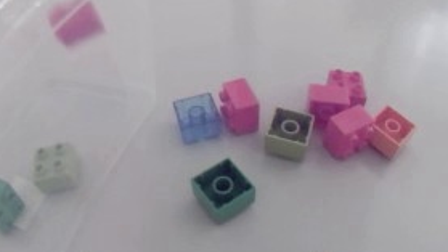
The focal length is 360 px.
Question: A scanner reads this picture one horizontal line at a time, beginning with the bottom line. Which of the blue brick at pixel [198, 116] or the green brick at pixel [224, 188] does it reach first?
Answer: The green brick

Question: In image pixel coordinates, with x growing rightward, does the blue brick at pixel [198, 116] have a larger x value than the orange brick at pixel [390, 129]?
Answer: No

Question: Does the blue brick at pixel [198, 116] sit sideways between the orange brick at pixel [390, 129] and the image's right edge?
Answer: No

